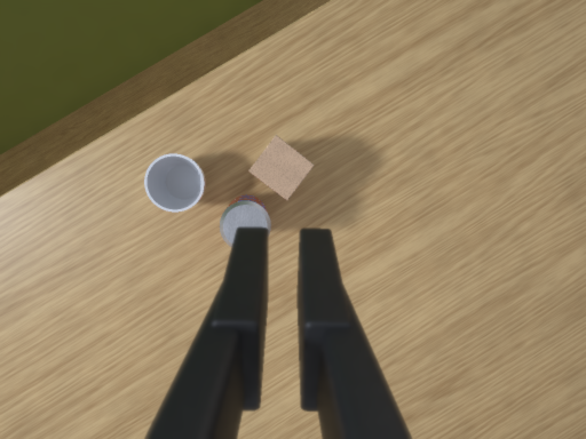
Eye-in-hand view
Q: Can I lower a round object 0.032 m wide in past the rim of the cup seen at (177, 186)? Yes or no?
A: Yes.
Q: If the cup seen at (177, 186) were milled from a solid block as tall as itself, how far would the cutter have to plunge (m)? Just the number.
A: 0.058
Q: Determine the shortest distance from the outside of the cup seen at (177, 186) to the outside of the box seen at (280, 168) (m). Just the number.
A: 0.054
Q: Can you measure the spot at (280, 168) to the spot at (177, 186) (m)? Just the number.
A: 0.169
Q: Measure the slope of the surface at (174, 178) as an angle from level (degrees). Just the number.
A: 0
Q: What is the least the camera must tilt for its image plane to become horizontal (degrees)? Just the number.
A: 9
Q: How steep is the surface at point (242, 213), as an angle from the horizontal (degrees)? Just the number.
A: 0
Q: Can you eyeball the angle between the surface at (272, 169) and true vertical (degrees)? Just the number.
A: 90
